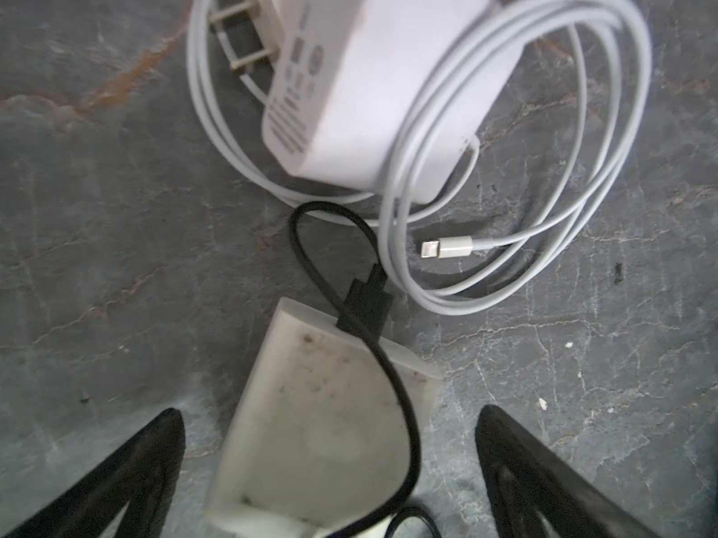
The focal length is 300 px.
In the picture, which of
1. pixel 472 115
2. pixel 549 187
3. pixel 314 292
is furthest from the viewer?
pixel 549 187

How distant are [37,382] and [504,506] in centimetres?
14.7

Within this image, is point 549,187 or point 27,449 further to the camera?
point 549,187

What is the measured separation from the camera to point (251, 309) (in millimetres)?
107

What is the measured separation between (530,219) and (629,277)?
0.187 ft

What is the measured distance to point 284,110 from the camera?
0.070 metres

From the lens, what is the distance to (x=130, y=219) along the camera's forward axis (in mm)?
95

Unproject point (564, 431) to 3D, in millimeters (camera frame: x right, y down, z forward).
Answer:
(90, 67, 146)

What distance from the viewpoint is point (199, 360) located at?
0.104 metres

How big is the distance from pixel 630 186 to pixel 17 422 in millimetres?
253

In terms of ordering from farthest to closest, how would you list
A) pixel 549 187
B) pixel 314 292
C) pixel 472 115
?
1. pixel 549 187
2. pixel 314 292
3. pixel 472 115

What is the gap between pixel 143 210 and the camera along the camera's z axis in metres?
0.096

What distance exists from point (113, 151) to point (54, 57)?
0.032m

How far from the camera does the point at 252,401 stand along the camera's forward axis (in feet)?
0.263

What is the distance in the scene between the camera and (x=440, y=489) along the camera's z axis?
0.132m

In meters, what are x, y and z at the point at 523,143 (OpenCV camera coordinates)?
(0.068, -0.050, 0.131)

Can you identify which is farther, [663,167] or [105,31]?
[663,167]

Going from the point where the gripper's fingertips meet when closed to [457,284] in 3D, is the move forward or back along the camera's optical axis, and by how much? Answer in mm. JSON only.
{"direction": "forward", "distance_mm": 29}

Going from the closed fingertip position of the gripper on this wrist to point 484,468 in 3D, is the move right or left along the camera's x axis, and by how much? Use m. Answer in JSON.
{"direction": "right", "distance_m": 0.047}

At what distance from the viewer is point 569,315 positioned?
0.466 ft

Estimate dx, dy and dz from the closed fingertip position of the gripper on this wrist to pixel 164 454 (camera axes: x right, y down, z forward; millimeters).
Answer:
(-46, 3, -13)

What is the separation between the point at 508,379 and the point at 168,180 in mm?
152

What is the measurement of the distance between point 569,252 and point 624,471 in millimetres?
100

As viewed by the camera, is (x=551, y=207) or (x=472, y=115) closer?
(x=472, y=115)

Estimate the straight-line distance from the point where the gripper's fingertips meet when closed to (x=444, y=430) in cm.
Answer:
5.8

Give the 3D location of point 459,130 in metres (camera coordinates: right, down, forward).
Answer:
(0.027, -0.035, 0.083)

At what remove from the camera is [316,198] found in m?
0.106
